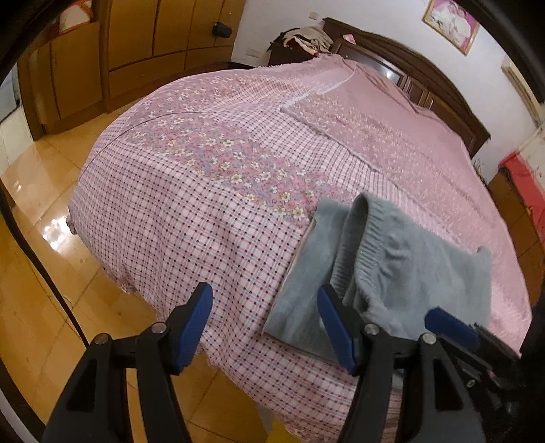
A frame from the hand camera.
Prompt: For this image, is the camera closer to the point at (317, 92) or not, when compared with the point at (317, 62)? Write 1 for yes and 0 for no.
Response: 1

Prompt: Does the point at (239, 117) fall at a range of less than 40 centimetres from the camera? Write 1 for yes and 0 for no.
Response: 1

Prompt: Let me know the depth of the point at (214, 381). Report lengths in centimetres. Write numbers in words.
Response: Forty-five centimetres.

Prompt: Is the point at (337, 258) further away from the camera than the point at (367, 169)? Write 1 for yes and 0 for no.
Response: 0

